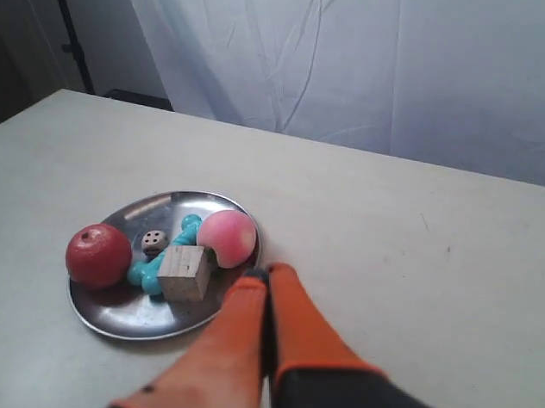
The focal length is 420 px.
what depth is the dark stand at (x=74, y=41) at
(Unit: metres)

1.06 metres

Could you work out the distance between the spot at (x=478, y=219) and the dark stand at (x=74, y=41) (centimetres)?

101 centimetres

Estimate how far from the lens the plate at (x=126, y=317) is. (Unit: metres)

0.53 metres

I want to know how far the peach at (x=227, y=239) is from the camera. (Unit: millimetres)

537 millimetres

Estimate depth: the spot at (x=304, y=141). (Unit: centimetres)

79 centimetres

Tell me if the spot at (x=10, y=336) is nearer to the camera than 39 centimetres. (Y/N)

N

